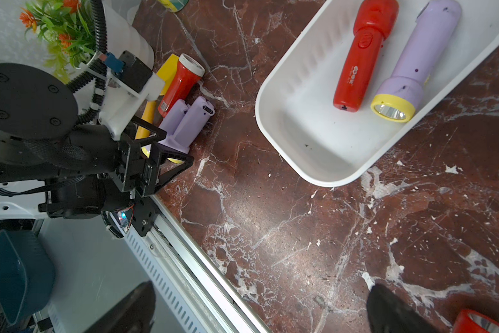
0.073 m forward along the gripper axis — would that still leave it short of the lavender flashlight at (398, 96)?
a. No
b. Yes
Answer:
b.
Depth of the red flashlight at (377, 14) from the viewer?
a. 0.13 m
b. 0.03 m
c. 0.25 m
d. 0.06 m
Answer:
c.
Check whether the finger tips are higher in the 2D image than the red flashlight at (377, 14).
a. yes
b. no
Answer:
b.
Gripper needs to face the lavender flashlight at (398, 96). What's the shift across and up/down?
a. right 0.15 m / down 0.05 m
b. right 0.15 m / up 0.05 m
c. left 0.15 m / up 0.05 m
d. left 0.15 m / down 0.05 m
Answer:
b.
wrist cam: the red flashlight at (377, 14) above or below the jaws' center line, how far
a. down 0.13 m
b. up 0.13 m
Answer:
b.
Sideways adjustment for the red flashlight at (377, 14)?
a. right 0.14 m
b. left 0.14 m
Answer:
a.
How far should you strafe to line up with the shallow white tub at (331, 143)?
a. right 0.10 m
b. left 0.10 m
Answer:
a.
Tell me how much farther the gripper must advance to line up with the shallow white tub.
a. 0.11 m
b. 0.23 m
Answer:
b.
